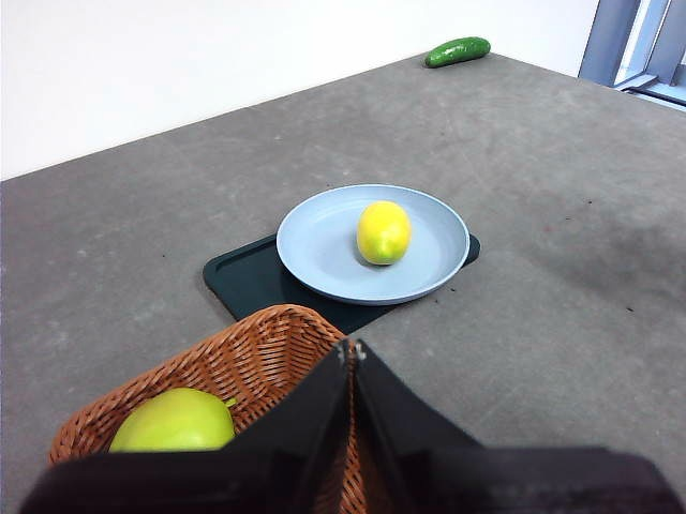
Prompt: Give me the width of the lemon seen at (384, 227), please.
A: 5 cm
B: 3 cm
C: 2 cm
Response: A

Prompt: How far is the green apple seen at (184, 418) from where the picture was taken?
A: 63 cm
B: 29 cm
Response: B

Prompt: For the log: distance between the green apple seen at (184, 418) and the lemon seen at (384, 227)?
A: 26 cm
B: 14 cm
C: 94 cm
D: 50 cm
Response: A

